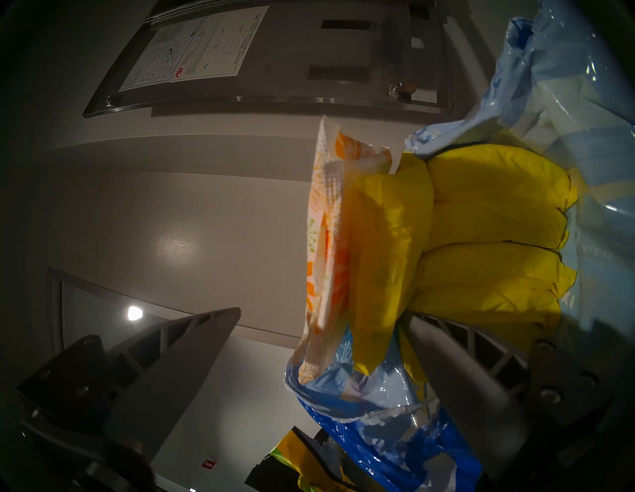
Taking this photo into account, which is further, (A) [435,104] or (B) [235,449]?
(B) [235,449]

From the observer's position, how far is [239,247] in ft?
2.332

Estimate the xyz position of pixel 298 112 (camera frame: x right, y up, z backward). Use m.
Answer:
(-0.032, 0.235, -0.407)

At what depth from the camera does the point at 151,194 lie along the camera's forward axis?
768 millimetres

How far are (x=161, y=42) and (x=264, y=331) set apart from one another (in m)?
0.754

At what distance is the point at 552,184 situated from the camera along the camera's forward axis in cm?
9.5

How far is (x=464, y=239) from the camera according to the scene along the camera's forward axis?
108 mm

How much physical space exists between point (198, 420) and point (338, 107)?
131.57 inches

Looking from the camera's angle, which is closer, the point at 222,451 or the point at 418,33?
the point at 418,33

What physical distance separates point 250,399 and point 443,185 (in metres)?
2.784

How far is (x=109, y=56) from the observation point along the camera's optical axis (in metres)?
0.462

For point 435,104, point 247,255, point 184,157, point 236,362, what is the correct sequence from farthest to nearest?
point 236,362 → point 247,255 → point 184,157 → point 435,104

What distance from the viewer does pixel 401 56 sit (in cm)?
31.7

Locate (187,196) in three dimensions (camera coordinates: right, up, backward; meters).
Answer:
(-0.418, 0.163, -0.746)

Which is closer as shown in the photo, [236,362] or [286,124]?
[286,124]

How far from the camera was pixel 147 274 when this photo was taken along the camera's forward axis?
75.5 centimetres

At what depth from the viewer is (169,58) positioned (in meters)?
0.382

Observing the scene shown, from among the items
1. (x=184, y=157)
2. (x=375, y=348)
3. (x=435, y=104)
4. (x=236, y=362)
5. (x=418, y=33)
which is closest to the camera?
(x=375, y=348)

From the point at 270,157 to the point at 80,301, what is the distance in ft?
7.493

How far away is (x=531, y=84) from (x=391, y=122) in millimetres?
346

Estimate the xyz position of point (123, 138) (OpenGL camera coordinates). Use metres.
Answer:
(-0.432, 0.243, -0.465)

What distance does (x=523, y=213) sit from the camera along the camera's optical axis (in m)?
0.100

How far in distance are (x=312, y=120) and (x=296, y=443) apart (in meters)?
0.432
